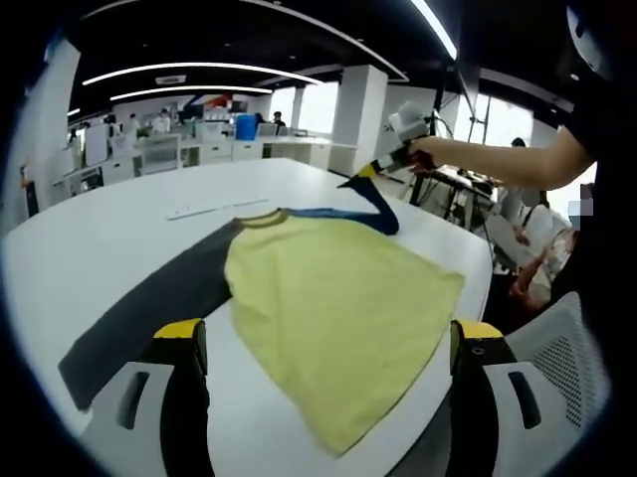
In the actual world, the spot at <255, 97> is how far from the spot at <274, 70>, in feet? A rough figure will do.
7 ft
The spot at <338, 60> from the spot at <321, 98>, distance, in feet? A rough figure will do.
5 ft
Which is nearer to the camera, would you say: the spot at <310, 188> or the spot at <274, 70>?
the spot at <310, 188>
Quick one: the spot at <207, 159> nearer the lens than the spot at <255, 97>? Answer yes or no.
yes
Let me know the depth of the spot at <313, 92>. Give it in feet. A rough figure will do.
17 ft
